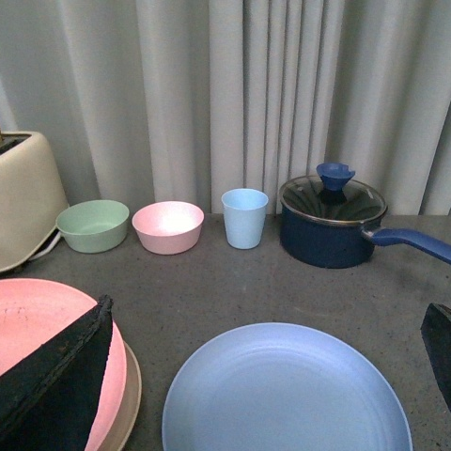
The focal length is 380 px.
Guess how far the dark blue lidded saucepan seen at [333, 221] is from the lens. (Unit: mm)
The depth is 528 millimeters.

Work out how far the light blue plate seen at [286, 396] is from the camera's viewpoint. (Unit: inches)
Maybe 14.9 inches.

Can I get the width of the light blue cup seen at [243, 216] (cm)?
About 6.4 centimeters across.

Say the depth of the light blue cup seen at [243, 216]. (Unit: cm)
I'd estimate 57.7 centimeters.

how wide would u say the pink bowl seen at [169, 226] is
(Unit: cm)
roughly 11.1 centimeters

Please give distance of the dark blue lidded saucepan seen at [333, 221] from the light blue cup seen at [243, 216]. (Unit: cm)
I'd say 13.4 centimeters.

